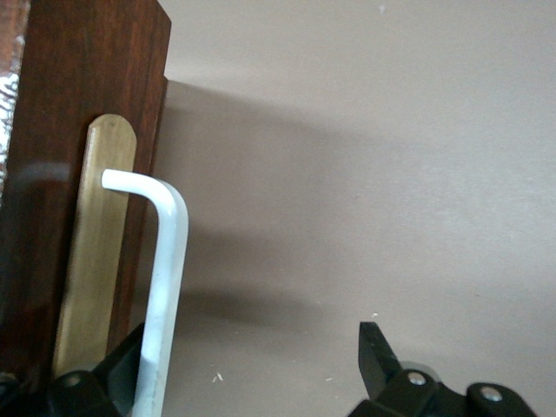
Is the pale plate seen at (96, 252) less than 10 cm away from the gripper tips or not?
yes

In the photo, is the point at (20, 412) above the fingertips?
No.

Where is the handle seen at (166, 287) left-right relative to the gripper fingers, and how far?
My estimate is 3.1 cm to the left.

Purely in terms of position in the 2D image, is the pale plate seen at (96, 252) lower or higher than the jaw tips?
The pale plate seen at (96, 252) is higher in the 2D image.

